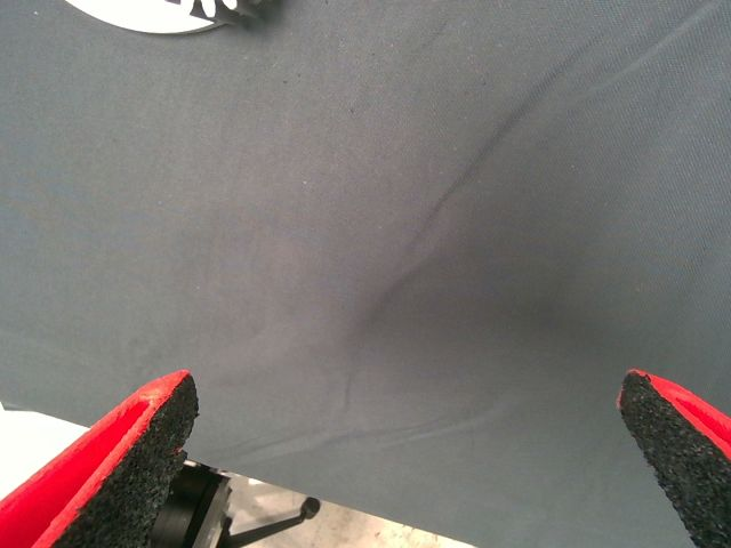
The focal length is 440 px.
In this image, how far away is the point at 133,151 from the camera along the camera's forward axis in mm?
198

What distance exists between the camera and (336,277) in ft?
0.719

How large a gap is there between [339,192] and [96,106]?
11.3 centimetres

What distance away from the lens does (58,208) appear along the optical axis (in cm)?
21.1

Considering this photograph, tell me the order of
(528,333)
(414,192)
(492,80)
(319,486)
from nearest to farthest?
1. (492,80)
2. (414,192)
3. (528,333)
4. (319,486)

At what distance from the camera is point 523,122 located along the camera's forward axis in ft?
0.608

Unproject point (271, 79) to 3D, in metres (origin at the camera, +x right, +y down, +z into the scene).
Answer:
(-0.041, -0.085, 0.183)

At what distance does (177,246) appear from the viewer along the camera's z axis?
0.216 meters

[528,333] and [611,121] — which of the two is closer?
[611,121]

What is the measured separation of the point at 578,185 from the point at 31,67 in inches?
9.54

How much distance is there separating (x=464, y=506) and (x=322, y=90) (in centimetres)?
25.5

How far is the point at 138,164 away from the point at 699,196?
253 millimetres

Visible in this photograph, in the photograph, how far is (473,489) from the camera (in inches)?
10.71

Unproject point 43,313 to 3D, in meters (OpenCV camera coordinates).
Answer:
(-0.176, 0.017, 0.236)

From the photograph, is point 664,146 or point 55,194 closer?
point 664,146

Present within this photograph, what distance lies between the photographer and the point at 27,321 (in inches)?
9.38

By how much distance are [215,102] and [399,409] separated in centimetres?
18.2

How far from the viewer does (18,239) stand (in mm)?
219

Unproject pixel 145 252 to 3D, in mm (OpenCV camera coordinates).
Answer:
(-111, -15, 218)

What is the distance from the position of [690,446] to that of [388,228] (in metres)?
0.150

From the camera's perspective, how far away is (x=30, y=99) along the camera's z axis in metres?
0.192

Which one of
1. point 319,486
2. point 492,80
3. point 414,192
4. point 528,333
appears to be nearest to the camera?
point 492,80
